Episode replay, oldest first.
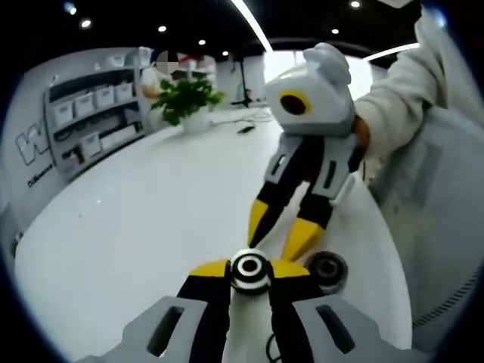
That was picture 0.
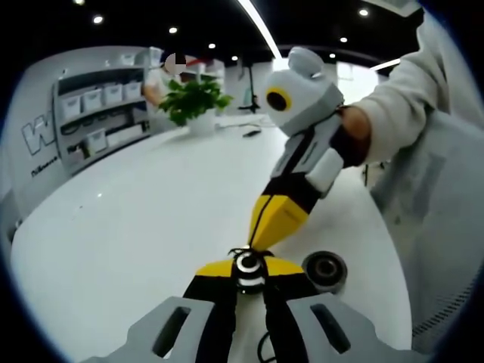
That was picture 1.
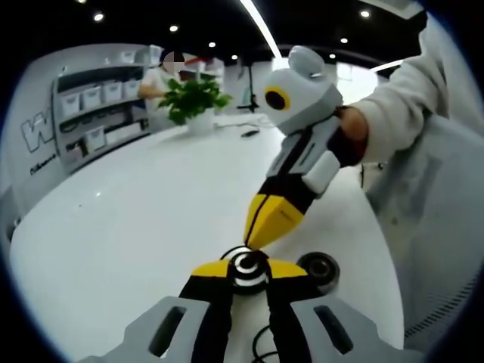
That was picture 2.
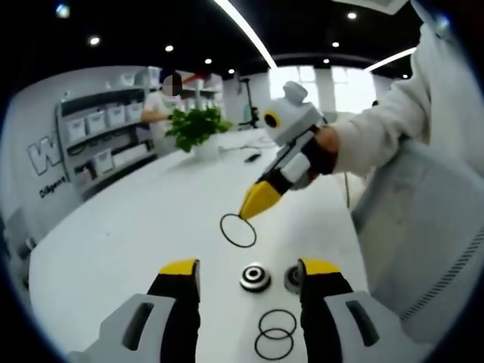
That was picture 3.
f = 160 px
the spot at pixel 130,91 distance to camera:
1.580 m
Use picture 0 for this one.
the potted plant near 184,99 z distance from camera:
0.607 m
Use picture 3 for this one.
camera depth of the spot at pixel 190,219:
0.361 m
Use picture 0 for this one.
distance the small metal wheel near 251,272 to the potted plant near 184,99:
0.729 m
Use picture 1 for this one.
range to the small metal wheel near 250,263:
0.122 m
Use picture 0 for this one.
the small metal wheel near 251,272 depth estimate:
0.117 m
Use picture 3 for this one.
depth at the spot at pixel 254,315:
0.151 m
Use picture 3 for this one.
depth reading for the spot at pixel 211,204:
0.412 m
